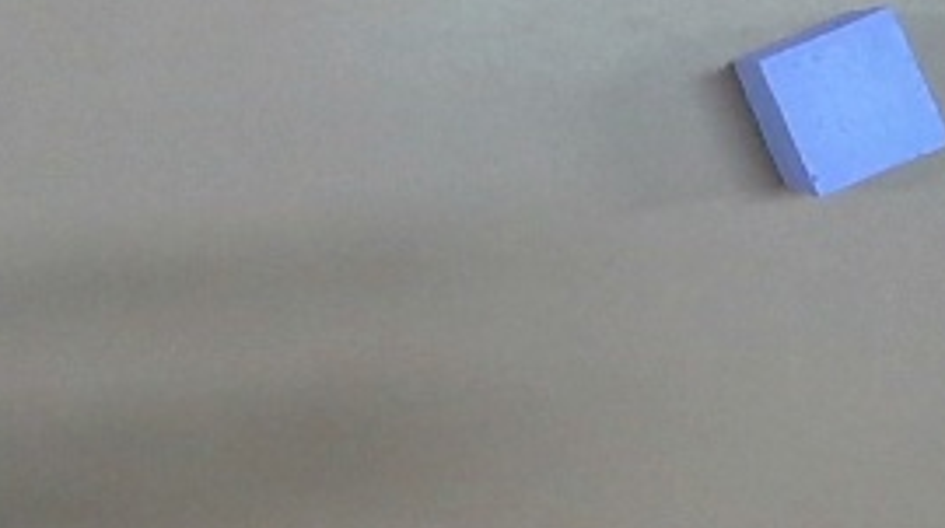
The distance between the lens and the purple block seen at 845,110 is 54.6 cm.
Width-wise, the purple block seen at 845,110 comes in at 6.7 cm.
